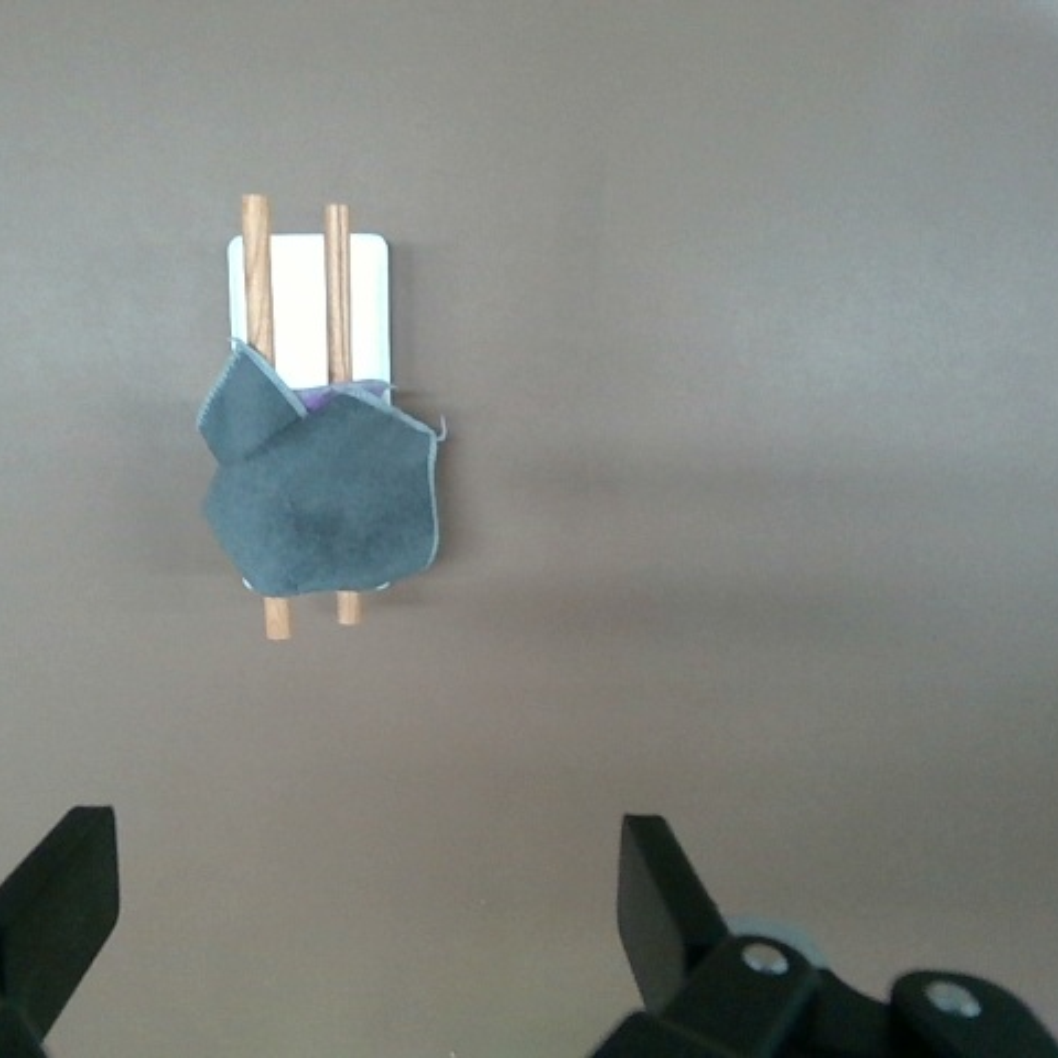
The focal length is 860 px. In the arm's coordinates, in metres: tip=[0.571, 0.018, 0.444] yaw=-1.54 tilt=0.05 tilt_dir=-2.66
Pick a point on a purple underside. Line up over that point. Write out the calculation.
Purple underside: pixel (318, 395)
Where the gripper would land: (395, 561)
Error right in the picture ≈ -0.040 m
Error up in the picture ≈ 0.098 m
Picture right, in the arm's axes = (cos(yaw), sin(yaw)) = (cos(-1.54), sin(-1.54)) = (0.031, -1.000)
Picture up, in the arm's axes = (-sin(yaw), cos(yaw)) = (1.000, 0.031)
Move = error right * picture right + error up * picture up = -0.040 * (0.031, -1.000) + 0.098 * (1.000, 0.031) = (0.097, 0.043) m
Target = tip + move = (0.571, 0.018) + (0.097, 0.043) = (0.668, 0.061) m
Length of the move = sqrt(0.097^2 + 0.043^2) = 0.106 m
Lined up already (within 0.02 m)? 0.106 >= 0.02, so no
